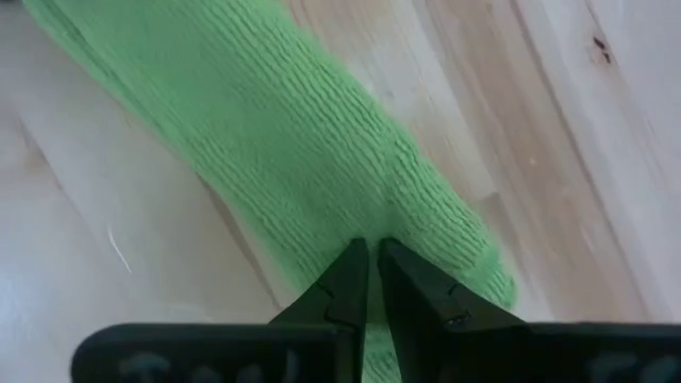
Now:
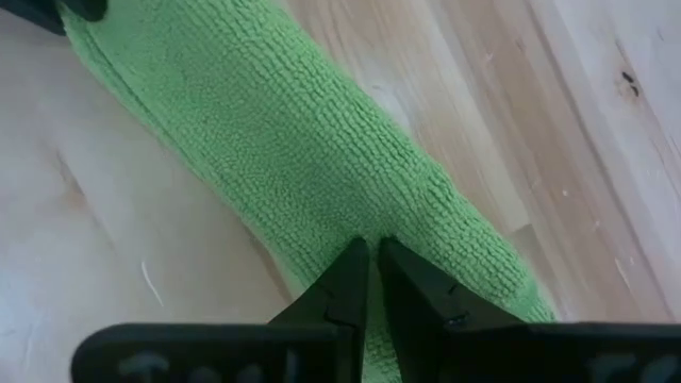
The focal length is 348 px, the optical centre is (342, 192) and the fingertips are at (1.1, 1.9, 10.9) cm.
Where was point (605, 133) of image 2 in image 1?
[576, 100]
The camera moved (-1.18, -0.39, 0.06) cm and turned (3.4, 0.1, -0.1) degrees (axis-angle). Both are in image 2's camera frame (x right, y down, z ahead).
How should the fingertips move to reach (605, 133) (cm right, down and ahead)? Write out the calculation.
Same point in image 1: (576, 100)
Lens distortion: small
With the camera's turn undone = (576, 100) rotated by (-3.4, -0.1, 0.1) degrees = (572, 122)
Disparity in x = 572 − 605 = -33 px
Pixels from centre = 572 − 342 = 230 px
Depth = (focal length × move right − pixels from centre × move ahead) ÷ disparity = (348 × (-1.18) − 230 × 0.06) ÷ (-33) = (-410.64 − 13.8) ÷ (-33) = -424.44 ÷ (-33) = 12.9 cm
Right of the camera ≈ 9.9 cm
Down from the camera ≈ -2.2 cm
From the fingertips = (right, down, depth) − fingertips = (9.9, -2.2, 12.9) − (1.1, 1.9, 10.9) = (8.8, -4.1, 2.0) cm
Between the fingers? no
